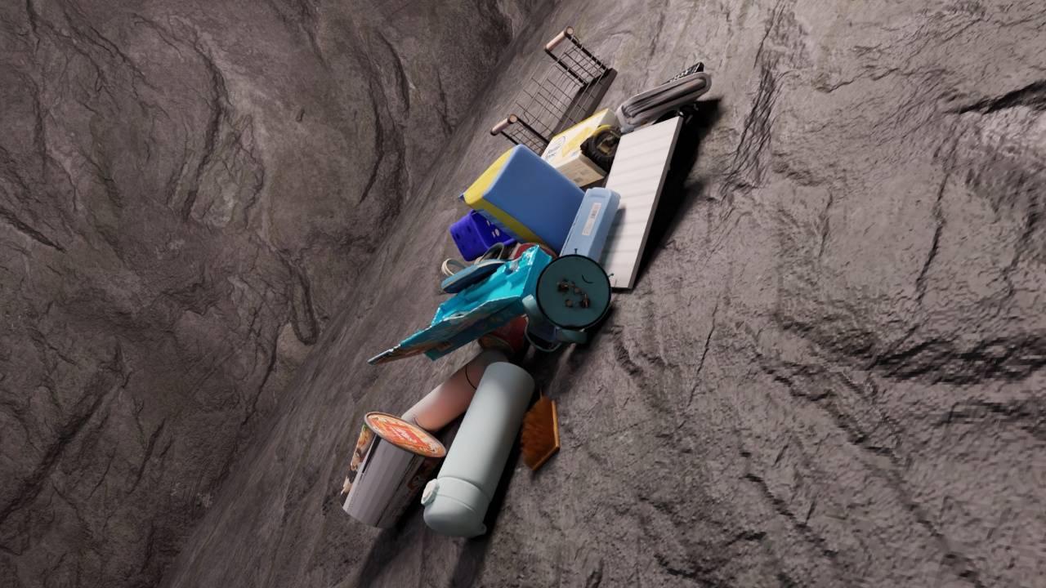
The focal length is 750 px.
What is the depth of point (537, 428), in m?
0.832
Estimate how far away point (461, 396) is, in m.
1.044
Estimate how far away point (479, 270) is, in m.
1.122
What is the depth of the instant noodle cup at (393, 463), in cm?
103.4
